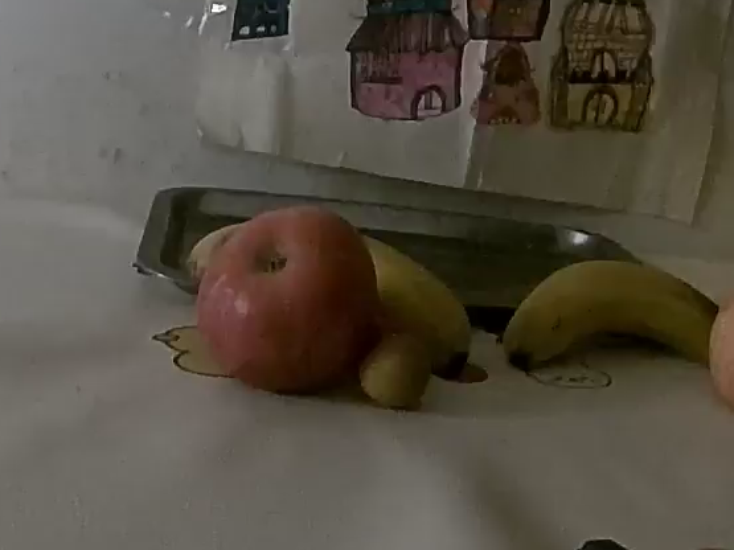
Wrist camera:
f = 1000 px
[request] If we cropped this photo down to only its right half, would the part of the dark metal tray seen at column 487, row 262 still be in it?
[reply] yes
[request] Which side of the image centre is crowded by the banana seen at column 598, row 298, left or right?
[reply] right
